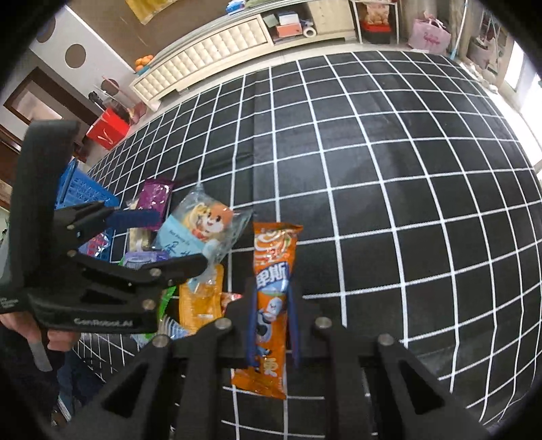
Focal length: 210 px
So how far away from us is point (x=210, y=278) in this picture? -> approx. 190mm
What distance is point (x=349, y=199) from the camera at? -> approx. 179mm
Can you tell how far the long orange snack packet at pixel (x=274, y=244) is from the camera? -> approx. 119mm
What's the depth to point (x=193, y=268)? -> approx. 139mm
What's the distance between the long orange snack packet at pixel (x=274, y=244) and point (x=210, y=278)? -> approx. 101mm
